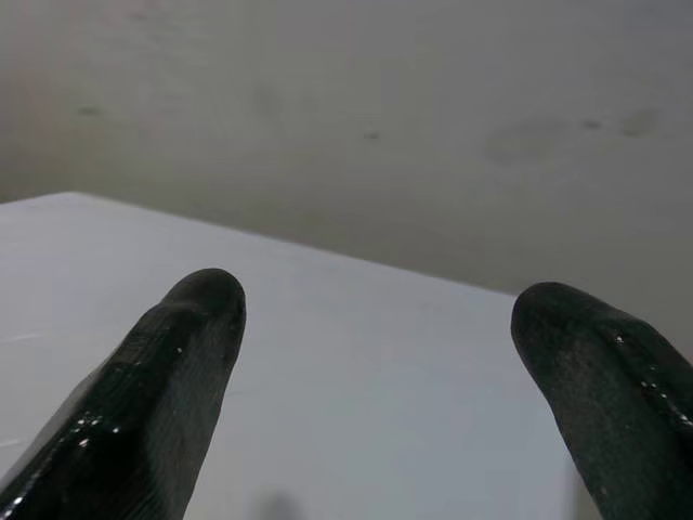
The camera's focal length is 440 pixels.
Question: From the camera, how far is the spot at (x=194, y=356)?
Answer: 70 millimetres

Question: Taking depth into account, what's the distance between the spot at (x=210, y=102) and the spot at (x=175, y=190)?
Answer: 180 millimetres

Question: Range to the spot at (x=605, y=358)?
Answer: 70 millimetres

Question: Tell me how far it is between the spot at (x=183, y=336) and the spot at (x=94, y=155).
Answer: 965 millimetres

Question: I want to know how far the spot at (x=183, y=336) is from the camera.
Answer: 69 millimetres

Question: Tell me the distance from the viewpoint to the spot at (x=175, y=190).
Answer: 834 millimetres

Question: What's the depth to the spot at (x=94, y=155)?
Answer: 874 millimetres

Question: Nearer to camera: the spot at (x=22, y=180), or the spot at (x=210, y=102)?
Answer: The spot at (x=210, y=102)

